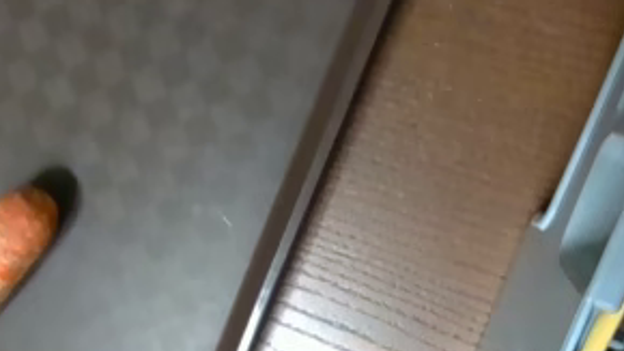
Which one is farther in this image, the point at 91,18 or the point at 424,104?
the point at 91,18

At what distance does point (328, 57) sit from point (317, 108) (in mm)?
19

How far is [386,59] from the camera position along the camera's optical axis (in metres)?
0.264

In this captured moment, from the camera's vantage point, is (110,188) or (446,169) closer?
(446,169)

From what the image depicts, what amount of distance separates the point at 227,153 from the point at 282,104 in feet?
0.098

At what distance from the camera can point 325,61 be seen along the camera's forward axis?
0.267m

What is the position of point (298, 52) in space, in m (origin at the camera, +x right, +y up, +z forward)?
(-0.005, 0.045, 0.269)

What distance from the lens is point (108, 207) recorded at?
0.294 m

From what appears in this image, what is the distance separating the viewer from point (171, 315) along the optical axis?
293 mm

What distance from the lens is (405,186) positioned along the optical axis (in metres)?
0.267

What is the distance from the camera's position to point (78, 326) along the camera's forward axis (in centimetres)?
30.4

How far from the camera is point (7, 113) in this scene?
300mm

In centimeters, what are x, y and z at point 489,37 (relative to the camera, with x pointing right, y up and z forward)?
(6.4, 4.9, 25.5)

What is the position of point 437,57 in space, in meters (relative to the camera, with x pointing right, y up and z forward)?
(0.046, 0.043, 0.260)

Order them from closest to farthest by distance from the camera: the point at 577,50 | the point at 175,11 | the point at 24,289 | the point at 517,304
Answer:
the point at 517,304 → the point at 577,50 → the point at 175,11 → the point at 24,289

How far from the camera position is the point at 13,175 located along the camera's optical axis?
11.92 inches

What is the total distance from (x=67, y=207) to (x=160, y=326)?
63 mm

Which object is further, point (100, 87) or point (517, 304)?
point (100, 87)

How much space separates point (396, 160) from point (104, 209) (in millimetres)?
123

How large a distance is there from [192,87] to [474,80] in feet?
0.355

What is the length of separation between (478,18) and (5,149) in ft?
0.656

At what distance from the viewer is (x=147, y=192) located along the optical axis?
0.289 m

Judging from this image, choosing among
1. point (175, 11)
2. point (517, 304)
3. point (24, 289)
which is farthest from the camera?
point (24, 289)
